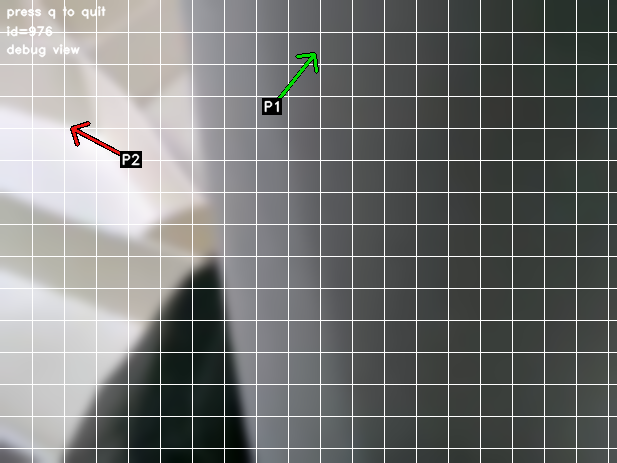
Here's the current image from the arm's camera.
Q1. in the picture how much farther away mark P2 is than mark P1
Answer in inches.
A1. about 6.8 inches

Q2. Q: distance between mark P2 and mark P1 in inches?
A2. about 7.6 inches

